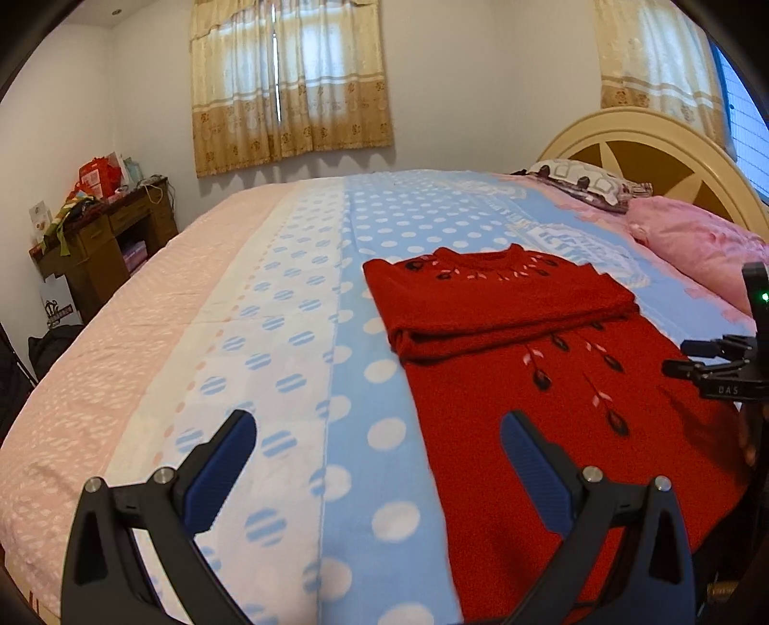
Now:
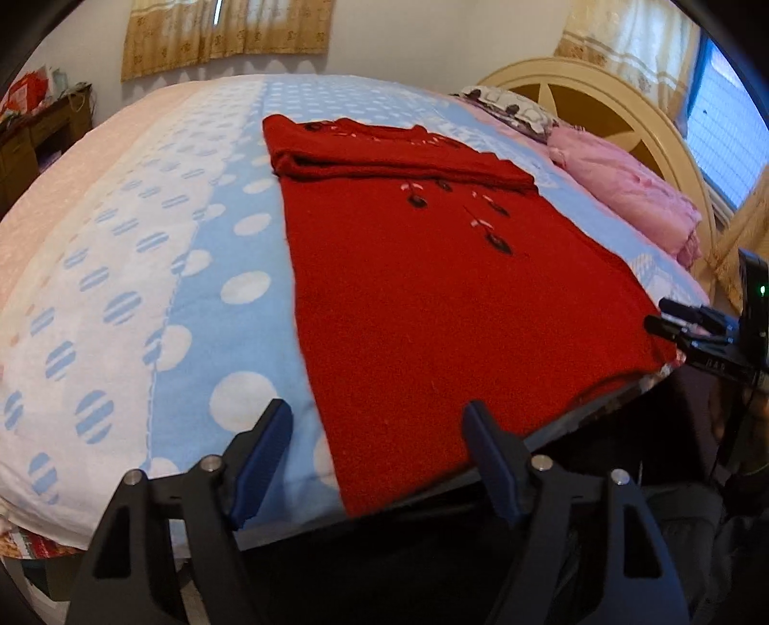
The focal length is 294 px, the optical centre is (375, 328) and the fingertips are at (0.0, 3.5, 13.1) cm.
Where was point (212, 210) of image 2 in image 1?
[337, 405]
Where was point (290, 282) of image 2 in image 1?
[441, 523]
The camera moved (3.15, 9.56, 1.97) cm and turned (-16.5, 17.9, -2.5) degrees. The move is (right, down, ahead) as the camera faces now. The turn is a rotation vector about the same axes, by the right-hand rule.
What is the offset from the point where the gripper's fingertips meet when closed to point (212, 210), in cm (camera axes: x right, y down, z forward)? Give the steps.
Same point in image 1: (337, 405)
Lens distortion: too large to triangulate
Depth by eye ~ 21.1 cm
Right of the camera ~ -14.0 cm
Down from the camera ~ -10.1 cm
From the fingertips = (right, down, depth) - fingertips = (-14.0, -10.1, 21.1) - (0.0, 3.5, 13.1) = (-14.0, -13.6, 8.0) cm
Would closing now pinch that exact spot? no
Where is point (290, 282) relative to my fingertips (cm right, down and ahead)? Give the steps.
Same point in image 1: (441, 523)
Lens distortion: too large to triangulate
Depth by eye ~ 16.8 cm
Right of the camera ~ -5.0 cm
Down from the camera ~ -2.7 cm
From the fingertips = (right, down, depth) - fingertips = (-5.0, -2.7, 16.8) - (0.0, 3.5, 13.1) = (-5.0, -6.2, 3.7) cm
Would closing now pinch that exact spot? no
